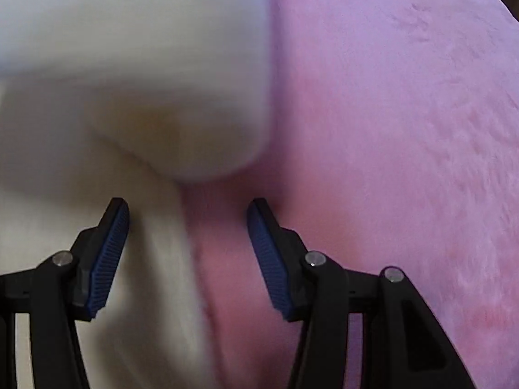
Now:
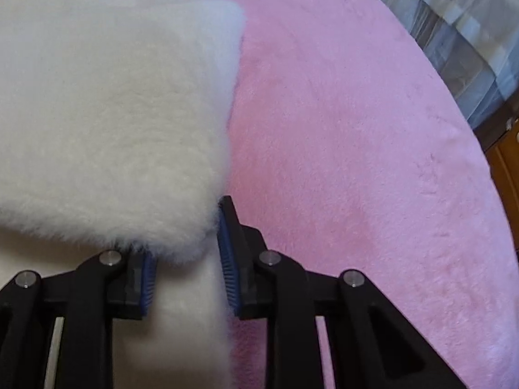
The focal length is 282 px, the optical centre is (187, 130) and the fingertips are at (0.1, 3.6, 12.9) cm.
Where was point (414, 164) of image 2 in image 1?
[389, 18]
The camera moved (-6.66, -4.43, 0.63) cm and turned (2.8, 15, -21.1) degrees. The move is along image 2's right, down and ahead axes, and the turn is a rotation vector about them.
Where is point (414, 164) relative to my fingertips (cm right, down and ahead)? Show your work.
Match in image 1: (389, 18)
Lens distortion: too large to triangulate
Estimated depth: about 15.7 cm
Right of the camera: about 16.8 cm
Down from the camera: about 2.5 cm
Offset = (right, down, depth) - fingertips = (16.8, 2.5, 15.7) - (0.1, 3.6, 12.9) = (16.7, -1.1, 2.8) cm
Between the fingers? no
